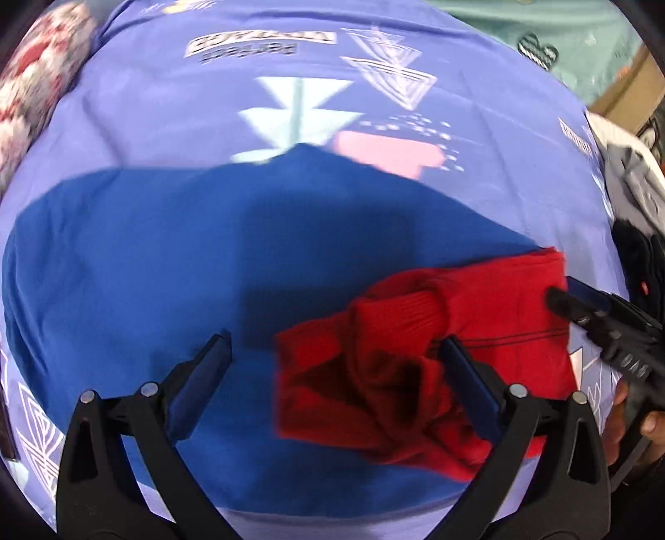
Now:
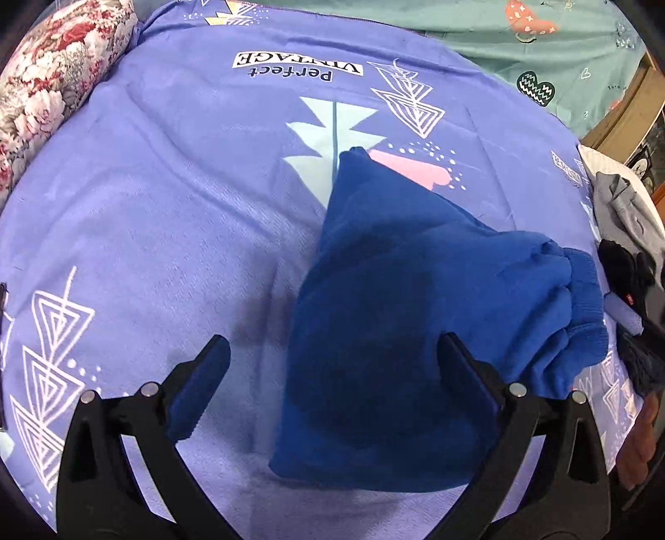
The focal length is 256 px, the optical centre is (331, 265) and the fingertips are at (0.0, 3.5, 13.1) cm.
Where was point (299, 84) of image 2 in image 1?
[258, 63]
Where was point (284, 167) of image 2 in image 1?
[232, 165]
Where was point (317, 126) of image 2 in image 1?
[277, 109]
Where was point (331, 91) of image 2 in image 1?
[296, 65]
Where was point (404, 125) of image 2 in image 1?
[386, 96]
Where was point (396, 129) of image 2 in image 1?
[376, 103]
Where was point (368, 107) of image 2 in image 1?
[340, 79]
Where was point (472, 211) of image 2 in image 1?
[466, 198]
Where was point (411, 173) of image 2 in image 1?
[393, 155]
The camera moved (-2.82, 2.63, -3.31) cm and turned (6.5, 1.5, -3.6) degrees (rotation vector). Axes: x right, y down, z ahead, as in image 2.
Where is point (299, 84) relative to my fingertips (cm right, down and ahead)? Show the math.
Same point in image 1: (258, 63)
Lens distortion: too large to triangulate
Depth ≈ 23.9 cm
Right of the camera ≈ -3.7 cm
Down from the camera ≈ -20.9 cm
From the fingertips = (right, down, depth) − fingertips = (-3.7, -20.9, 23.9) − (0.0, 3.5, 13.1) = (-3.7, -24.4, 10.8) cm
Between the fingers? no
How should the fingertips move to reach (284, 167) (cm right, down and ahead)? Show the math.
Same point in image 1: (232, 165)
Lens distortion: too large to triangulate
Depth ≈ 19.3 cm
Right of the camera ≈ -3.8 cm
Down from the camera ≈ -7.9 cm
From the fingertips = (right, down, depth) − fingertips = (-3.8, -7.9, 19.3) − (0.0, 3.5, 13.1) = (-3.8, -11.4, 6.2) cm
Between the fingers? no
